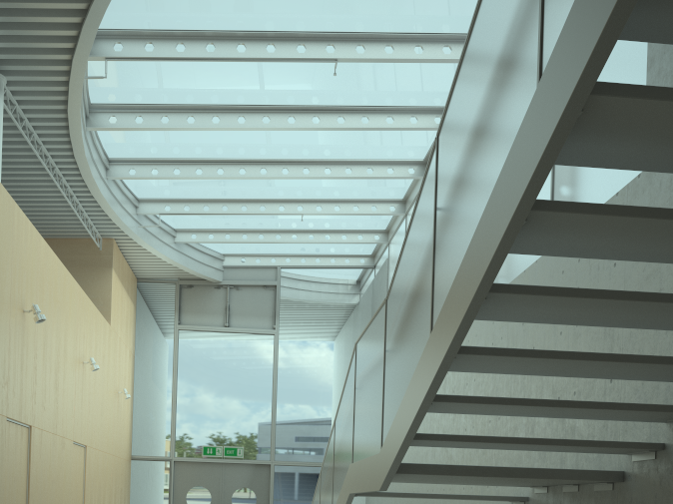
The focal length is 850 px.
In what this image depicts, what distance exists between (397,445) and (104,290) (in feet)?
33.9

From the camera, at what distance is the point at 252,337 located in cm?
1721

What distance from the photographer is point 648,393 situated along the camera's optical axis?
16.9 ft

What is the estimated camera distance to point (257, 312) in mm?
17417

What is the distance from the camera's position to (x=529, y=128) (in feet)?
9.46

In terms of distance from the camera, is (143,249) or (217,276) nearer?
(143,249)

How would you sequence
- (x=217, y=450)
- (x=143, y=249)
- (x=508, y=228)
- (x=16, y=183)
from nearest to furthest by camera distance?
(x=508, y=228)
(x=16, y=183)
(x=143, y=249)
(x=217, y=450)

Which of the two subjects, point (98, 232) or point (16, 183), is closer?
point (16, 183)

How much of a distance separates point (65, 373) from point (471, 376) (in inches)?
197

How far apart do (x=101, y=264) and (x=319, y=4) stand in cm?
691

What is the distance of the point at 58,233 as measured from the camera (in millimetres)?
14058

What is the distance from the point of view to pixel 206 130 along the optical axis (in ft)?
36.2

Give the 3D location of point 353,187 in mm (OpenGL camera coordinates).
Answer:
(266, 931, -13935)

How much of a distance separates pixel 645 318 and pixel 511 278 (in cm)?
459

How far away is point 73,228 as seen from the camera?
13879 millimetres

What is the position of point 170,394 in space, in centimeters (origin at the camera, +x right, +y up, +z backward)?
(-330, -274, -1673)

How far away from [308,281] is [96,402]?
6095 mm

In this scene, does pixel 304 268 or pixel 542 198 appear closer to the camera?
pixel 542 198

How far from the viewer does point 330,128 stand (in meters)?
11.1

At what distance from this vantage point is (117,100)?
10.7m

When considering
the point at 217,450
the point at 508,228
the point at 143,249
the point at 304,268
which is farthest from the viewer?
the point at 304,268

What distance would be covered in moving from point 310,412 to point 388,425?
1195 centimetres

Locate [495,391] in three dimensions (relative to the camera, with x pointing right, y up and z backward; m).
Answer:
(1.57, -1.34, -8.34)
